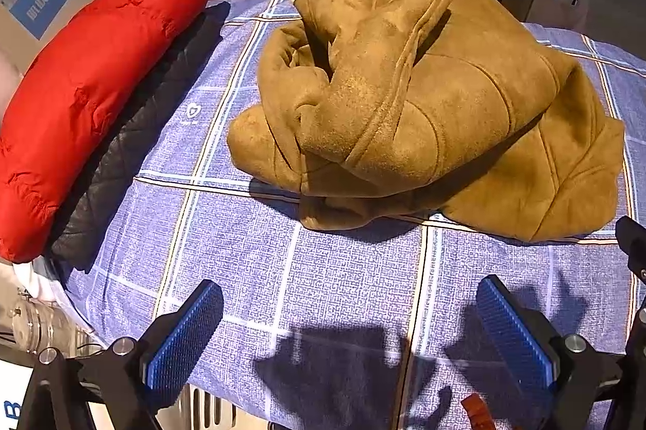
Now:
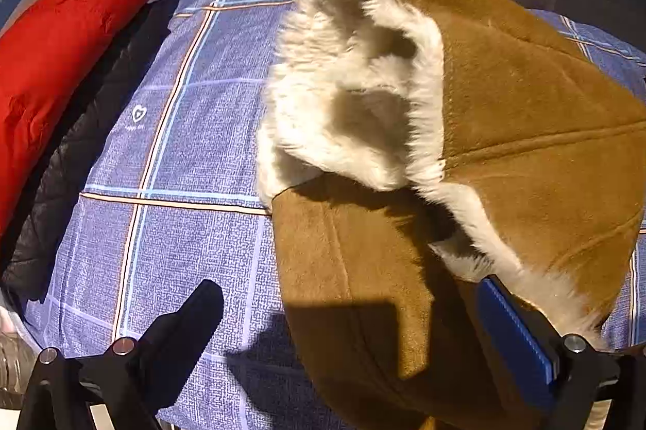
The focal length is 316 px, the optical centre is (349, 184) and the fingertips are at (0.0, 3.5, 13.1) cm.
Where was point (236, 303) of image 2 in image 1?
[273, 277]
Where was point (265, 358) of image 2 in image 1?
[297, 327]
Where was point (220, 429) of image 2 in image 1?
[246, 390]
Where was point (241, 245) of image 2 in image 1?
[282, 229]
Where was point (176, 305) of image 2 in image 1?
[220, 278]
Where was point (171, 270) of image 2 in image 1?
[218, 247]
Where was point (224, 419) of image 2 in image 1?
[250, 381]
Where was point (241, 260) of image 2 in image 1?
[281, 241]
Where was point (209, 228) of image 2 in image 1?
[256, 213]
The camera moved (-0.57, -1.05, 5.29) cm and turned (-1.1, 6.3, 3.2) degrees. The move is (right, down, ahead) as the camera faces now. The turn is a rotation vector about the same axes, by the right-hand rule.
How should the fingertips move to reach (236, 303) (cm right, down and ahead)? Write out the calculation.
Match in image 1: (273, 277)
Lens distortion: too large to triangulate
Estimated depth ≈ 28.0 cm
Right of the camera ≈ -11.0 cm
Down from the camera ≈ 11.6 cm
Offset = (right, down, depth) - fingertips = (-11.0, 11.6, 28.0) - (0.0, 3.5, 13.1) = (-11.0, 8.1, 14.9) cm
If I closed now, would that point be between the fingertips? no
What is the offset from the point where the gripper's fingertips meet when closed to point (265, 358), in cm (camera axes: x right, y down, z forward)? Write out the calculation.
Match in image 1: (297, 327)
Lens distortion: too large to triangulate
Estimated depth ≈ 26.0 cm
Right of the camera ≈ -7.9 cm
Down from the camera ≈ 16.5 cm
Offset = (right, down, depth) - fingertips = (-7.9, 16.5, 26.0) - (0.0, 3.5, 13.1) = (-7.9, 13.0, 12.9) cm
If I closed now, would that point be between the fingertips? no
